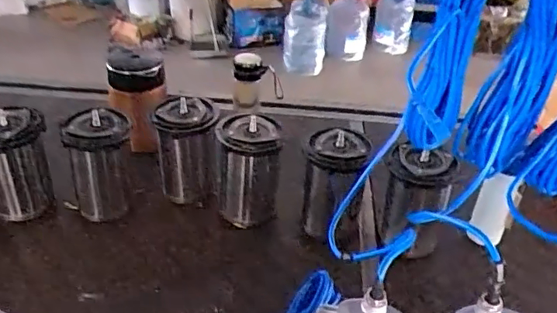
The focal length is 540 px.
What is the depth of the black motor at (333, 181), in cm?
108.6
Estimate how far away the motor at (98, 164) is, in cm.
109.3
